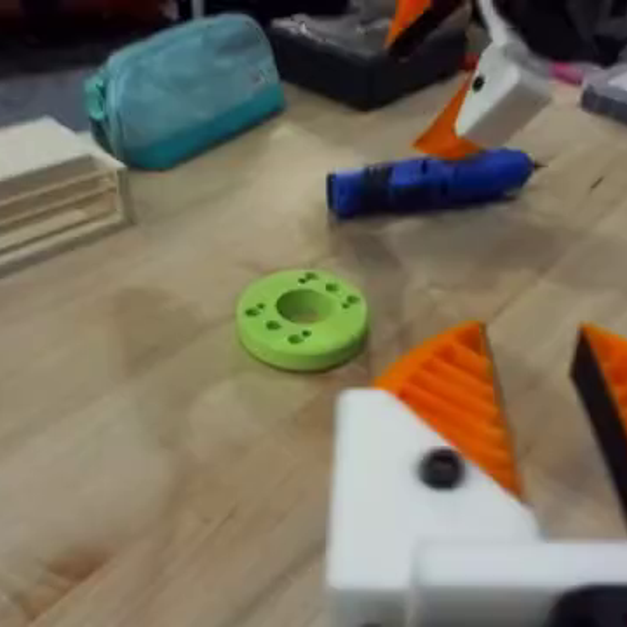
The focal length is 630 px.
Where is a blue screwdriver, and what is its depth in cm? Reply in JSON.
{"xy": [410, 185], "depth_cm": 55.6}
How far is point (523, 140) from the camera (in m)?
0.732
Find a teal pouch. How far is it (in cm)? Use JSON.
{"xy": [185, 87], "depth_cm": 59.2}
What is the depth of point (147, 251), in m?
0.487
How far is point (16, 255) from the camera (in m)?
0.454
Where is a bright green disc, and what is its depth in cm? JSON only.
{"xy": [302, 312], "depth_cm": 44.2}
